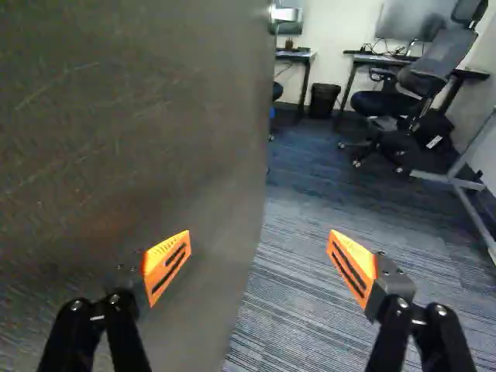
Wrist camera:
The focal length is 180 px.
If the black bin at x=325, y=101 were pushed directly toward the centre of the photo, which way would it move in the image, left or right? Left.
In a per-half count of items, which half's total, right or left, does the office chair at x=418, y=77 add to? Right.
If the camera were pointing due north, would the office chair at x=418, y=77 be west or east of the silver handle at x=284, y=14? East.
